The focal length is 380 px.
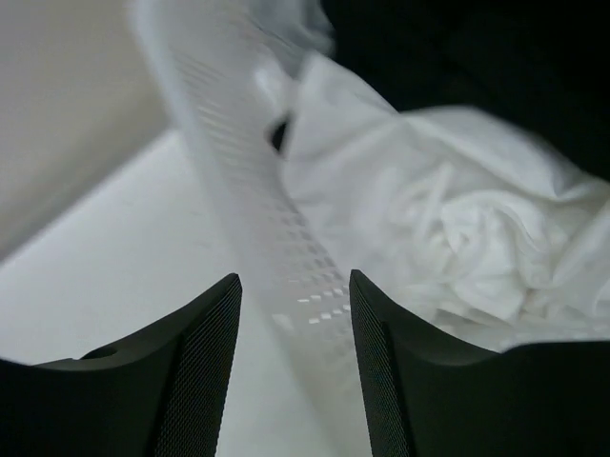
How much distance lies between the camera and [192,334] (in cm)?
8.8

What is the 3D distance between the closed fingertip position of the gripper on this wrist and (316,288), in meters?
0.077

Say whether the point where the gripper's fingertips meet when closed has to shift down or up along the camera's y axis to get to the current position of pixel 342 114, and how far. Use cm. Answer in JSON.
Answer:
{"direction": "up", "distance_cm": 8.6}

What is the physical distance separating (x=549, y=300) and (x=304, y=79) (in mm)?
177

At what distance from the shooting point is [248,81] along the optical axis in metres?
0.314

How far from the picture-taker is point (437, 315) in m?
0.238

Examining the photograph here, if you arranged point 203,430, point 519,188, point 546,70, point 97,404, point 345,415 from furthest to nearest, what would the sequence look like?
point 345,415 > point 519,188 > point 546,70 > point 203,430 > point 97,404

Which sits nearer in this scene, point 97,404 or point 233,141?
point 97,404

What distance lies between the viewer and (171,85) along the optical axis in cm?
23.0

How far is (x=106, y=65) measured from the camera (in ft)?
0.967

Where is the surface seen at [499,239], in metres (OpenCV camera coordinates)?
(0.107, 0.004, 0.206)

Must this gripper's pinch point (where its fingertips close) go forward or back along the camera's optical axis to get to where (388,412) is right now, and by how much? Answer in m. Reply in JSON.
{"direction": "back", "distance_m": 0.071}

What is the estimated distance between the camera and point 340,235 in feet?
0.803

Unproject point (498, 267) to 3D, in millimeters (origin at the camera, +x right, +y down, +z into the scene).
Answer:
(106, 19, 205)

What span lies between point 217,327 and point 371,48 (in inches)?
7.16

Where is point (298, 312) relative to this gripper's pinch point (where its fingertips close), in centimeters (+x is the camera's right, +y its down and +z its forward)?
(0.1, 2.4, 5.0)

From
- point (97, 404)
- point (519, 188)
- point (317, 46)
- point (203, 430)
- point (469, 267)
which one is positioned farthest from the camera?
point (317, 46)

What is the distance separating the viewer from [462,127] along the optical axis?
19.1cm

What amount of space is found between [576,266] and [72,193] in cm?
44.3

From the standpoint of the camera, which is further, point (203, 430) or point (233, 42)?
point (233, 42)

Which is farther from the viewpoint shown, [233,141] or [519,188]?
[233,141]

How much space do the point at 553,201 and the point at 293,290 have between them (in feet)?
0.457

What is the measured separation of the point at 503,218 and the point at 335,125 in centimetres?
10.7

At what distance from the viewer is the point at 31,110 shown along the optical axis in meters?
0.297

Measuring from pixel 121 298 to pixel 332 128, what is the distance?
0.268 metres

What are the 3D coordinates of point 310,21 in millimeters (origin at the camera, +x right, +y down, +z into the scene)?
(2, -135, 239)

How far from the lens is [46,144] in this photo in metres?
0.333
